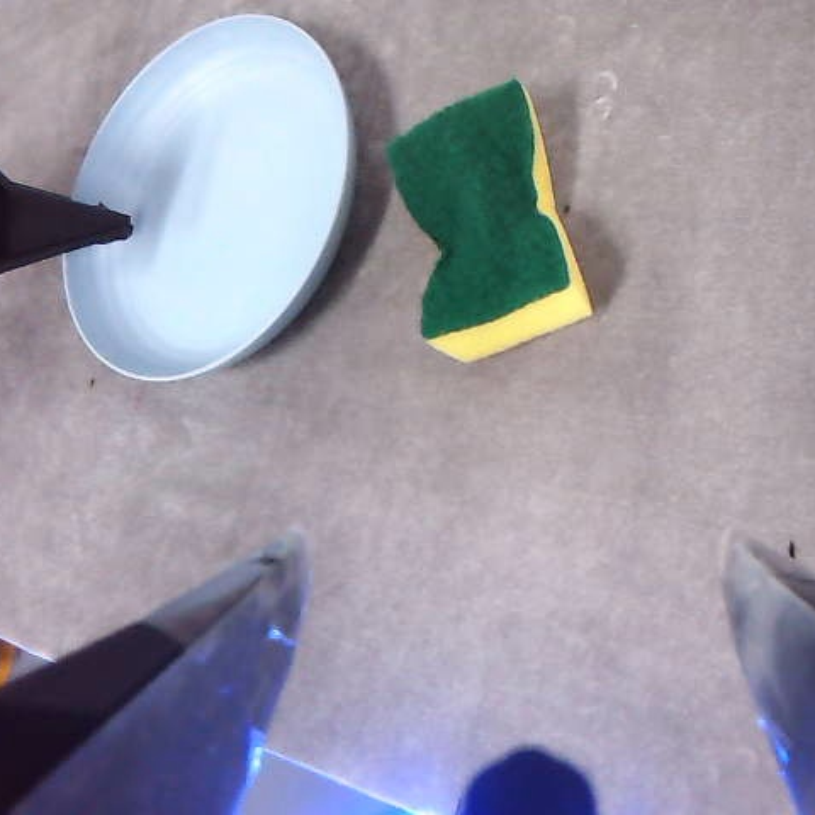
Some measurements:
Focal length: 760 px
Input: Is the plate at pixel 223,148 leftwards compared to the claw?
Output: yep
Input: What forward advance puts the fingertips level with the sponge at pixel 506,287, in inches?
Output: 6.9 in along the approach axis.
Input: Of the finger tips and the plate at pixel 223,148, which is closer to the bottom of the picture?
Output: The finger tips are nearer the bottom of the picture than the plate at pixel 223,148.
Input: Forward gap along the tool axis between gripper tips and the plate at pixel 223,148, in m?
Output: 0.331 m along the approach axis.
